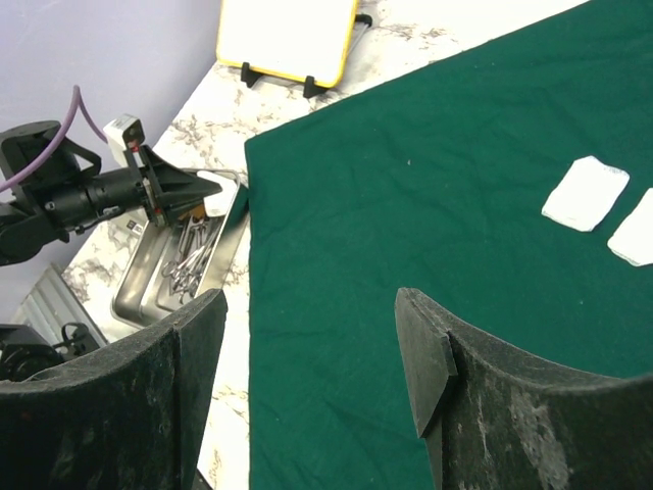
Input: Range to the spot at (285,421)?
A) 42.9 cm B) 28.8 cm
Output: A
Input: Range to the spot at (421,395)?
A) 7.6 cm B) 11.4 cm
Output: B
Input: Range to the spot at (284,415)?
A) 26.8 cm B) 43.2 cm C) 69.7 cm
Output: B
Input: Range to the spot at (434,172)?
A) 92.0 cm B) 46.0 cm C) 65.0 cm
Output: B
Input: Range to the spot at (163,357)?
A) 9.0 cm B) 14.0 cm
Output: A
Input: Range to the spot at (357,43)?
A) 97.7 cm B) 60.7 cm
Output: B
